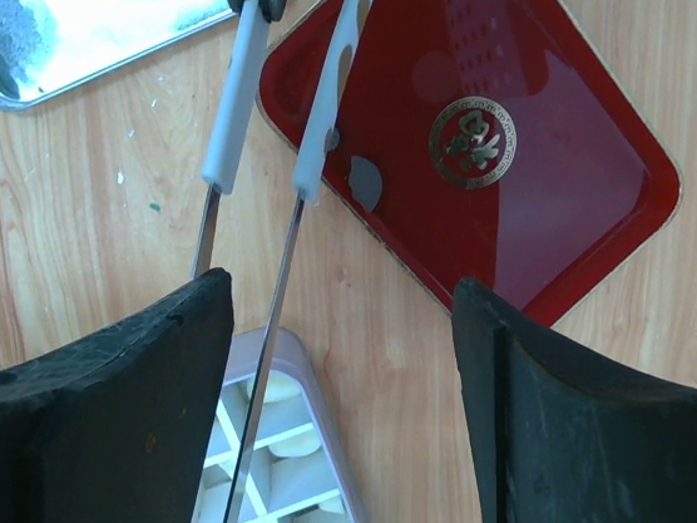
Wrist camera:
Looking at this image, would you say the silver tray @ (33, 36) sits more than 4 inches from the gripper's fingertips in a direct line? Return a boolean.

True

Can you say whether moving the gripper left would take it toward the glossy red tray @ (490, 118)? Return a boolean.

False

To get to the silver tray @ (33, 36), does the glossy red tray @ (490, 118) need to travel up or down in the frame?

Up

